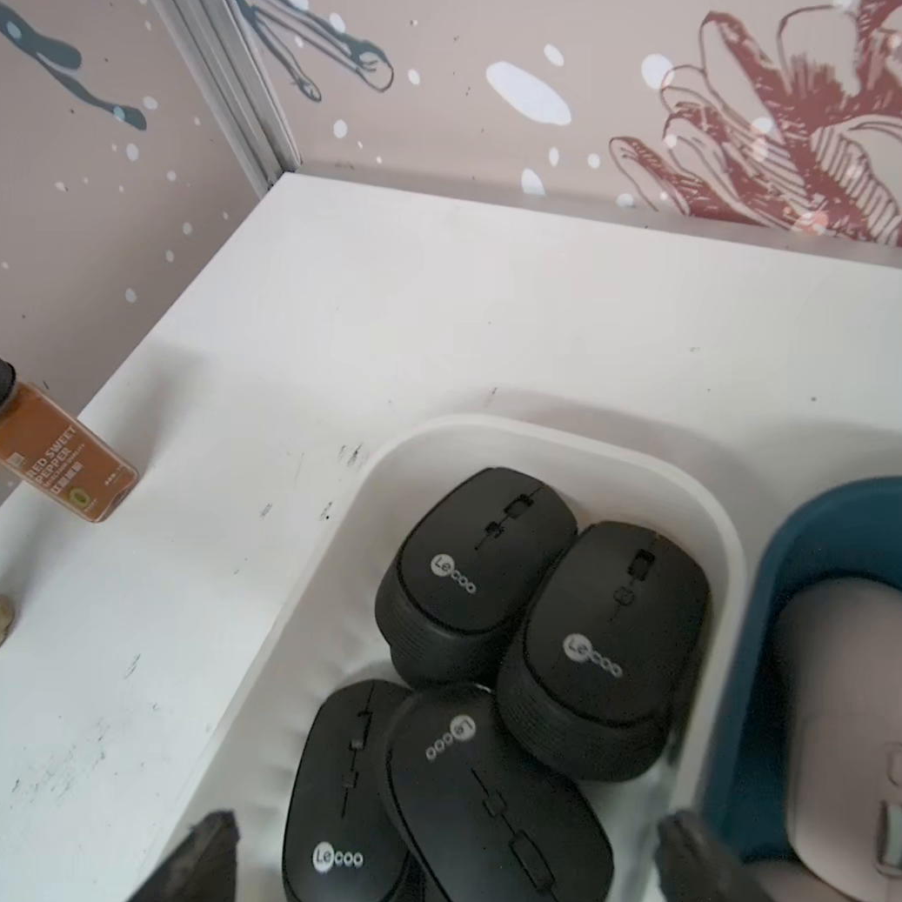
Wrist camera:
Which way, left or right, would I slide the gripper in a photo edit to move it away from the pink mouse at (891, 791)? left
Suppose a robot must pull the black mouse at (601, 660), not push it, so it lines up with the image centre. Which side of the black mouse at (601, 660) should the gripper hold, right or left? left
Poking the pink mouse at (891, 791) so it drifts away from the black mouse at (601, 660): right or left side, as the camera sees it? left
